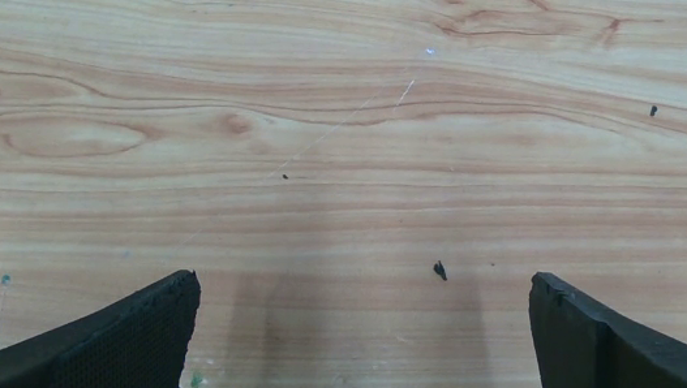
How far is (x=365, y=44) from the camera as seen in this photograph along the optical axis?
0.224m

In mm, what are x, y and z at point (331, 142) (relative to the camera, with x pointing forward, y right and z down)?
(206, -4, -19)

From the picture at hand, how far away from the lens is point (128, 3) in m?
0.221

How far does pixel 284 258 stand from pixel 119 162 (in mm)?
65

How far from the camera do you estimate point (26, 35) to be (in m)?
0.211

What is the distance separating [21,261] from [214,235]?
0.191ft

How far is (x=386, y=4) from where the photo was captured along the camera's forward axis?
0.233 meters

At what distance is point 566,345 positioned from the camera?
114 mm

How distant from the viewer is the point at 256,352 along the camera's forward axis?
17.6cm

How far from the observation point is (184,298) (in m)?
0.143

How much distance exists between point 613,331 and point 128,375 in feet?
0.305

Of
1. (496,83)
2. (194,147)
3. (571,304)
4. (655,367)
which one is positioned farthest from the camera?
(496,83)

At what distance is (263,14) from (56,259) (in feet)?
0.383

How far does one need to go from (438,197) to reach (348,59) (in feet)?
0.214

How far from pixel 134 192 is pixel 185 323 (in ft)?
0.215

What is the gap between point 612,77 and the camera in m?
0.231

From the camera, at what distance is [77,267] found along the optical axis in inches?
7.12

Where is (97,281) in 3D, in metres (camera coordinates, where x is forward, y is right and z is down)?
(0.180, -0.076, 0.028)

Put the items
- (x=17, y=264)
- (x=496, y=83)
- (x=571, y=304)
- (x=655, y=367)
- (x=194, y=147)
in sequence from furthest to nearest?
(x=496, y=83)
(x=194, y=147)
(x=17, y=264)
(x=571, y=304)
(x=655, y=367)

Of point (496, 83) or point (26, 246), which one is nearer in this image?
point (26, 246)

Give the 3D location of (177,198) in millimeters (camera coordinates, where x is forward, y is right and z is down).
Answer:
(193, -55, 2)

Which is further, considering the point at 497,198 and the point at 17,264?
the point at 497,198

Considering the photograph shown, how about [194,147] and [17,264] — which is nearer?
[17,264]
